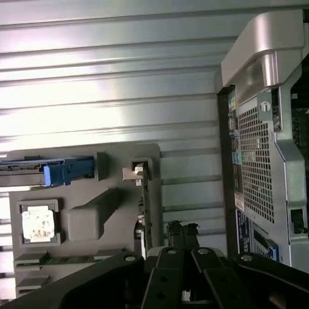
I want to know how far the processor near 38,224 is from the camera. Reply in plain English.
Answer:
From where the picture was taken, the processor near 38,224 is about 35.1 centimetres away.
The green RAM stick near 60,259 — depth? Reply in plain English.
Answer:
The camera depth at the green RAM stick near 60,259 is 35.2 centimetres.
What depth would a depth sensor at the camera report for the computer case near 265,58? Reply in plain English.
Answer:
The computer case near 265,58 sits 20.2 centimetres from the camera.
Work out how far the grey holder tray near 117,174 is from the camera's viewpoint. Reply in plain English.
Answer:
Seen from the camera, the grey holder tray near 117,174 lies at a depth of 36.3 centimetres.
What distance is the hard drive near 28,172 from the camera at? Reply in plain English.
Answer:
Seen from the camera, the hard drive near 28,172 lies at a depth of 21.6 centimetres.
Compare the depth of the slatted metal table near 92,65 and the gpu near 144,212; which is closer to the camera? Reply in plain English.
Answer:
Of the two, the slatted metal table near 92,65 and the gpu near 144,212, the one nearest the camera is the gpu.
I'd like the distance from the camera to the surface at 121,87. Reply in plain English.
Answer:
The surface at 121,87 appears at a camera distance of 36.5 centimetres.
